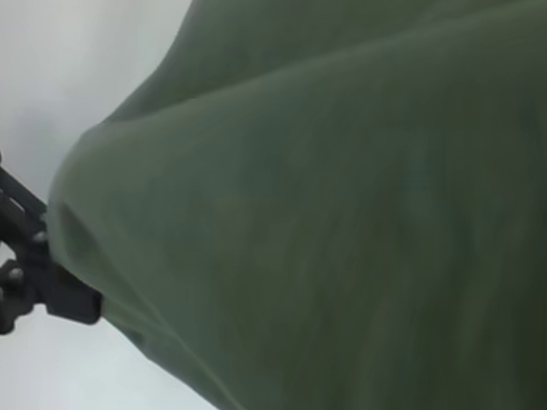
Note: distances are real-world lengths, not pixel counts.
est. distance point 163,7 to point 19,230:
10.4 centimeters.
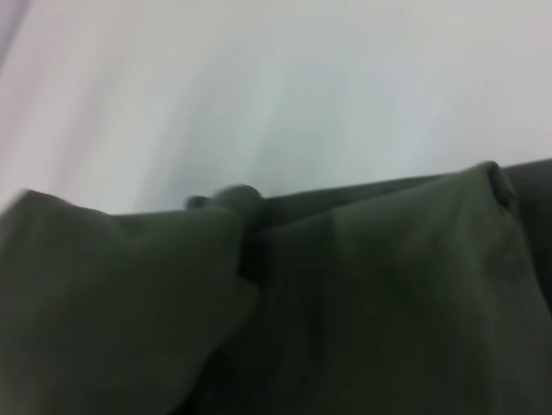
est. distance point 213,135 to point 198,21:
13.1 centimeters.
